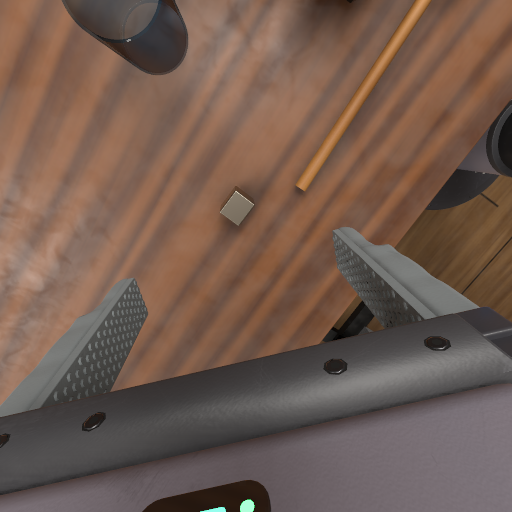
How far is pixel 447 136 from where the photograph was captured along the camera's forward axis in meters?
0.419

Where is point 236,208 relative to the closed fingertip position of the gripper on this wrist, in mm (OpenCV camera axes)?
(-13, -66, 210)

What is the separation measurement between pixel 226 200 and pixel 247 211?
3.0 centimetres

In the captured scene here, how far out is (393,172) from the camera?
431 mm

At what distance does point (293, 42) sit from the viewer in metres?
0.375

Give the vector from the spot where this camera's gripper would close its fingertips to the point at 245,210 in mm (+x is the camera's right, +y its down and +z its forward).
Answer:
(-2, -64, 211)

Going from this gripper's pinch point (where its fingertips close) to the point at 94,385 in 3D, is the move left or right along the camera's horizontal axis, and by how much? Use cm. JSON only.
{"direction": "left", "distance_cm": 4.9}

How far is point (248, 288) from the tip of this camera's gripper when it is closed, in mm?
292

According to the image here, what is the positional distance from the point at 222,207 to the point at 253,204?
37mm

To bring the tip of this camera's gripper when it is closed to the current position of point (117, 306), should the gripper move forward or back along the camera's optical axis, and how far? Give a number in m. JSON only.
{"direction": "back", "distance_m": 0.031}

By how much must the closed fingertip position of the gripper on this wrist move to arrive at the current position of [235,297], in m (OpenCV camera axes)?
(-0.020, 0.051, 0.294)

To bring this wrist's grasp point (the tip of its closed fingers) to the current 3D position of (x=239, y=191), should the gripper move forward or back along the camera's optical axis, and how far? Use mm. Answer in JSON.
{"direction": "forward", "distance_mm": 211}

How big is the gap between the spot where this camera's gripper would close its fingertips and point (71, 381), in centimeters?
9.7

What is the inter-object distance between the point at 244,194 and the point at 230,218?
3.5 centimetres

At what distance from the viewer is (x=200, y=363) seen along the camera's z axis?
51.4cm

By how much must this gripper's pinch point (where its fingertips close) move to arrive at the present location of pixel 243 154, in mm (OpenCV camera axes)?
(-5, -136, 228)

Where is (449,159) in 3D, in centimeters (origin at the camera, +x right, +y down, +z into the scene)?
(25.2, -12.5, 42.9)

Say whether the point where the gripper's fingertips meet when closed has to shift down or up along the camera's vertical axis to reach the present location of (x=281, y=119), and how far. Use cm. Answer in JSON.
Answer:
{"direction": "up", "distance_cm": 17.6}

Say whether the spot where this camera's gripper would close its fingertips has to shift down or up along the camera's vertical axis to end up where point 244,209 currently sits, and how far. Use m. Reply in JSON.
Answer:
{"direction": "up", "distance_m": 0.065}

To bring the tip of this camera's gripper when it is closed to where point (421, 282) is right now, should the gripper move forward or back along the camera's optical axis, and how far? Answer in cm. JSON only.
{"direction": "back", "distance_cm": 7.7}
